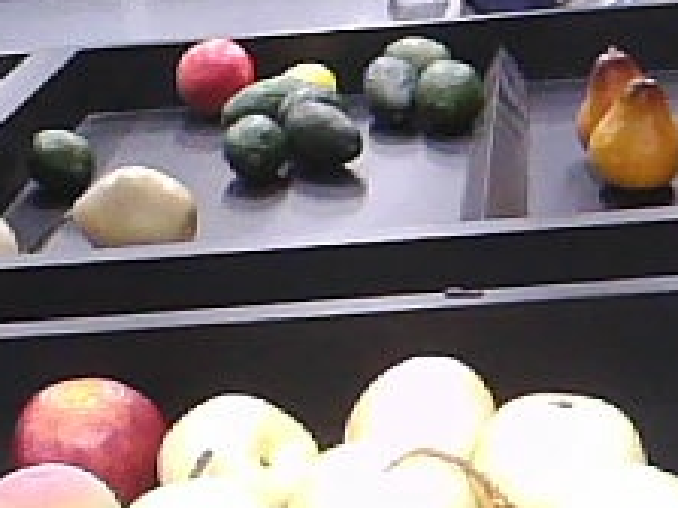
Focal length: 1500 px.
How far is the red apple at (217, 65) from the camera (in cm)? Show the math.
Physical span ≈ 8.0 cm
Opposite edges: (183, 101), (238, 45)
Span in pixels = √((238 - 183)² + (101 - 45)²) = 78 px
Distance from the camera = focal length × physical span / span in pixels = 1500 × 8.0 / 78 = 153.8 cm
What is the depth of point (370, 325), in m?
0.818
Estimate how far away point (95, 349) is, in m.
0.831
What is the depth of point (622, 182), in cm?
118.5
